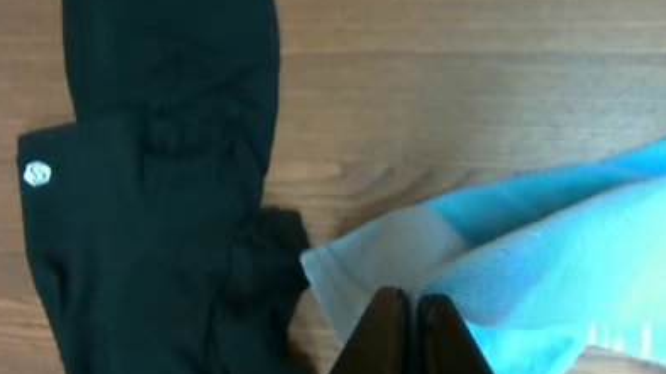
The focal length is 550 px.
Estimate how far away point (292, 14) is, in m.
0.446
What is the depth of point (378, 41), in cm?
43.4
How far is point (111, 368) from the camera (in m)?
0.396
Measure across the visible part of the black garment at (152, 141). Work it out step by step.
Physical size ≈ 21.0 cm
Endpoints: (19, 154), (272, 131)
Apparent size = √((272 − 19)² + (154 − 131)²) = 254 px
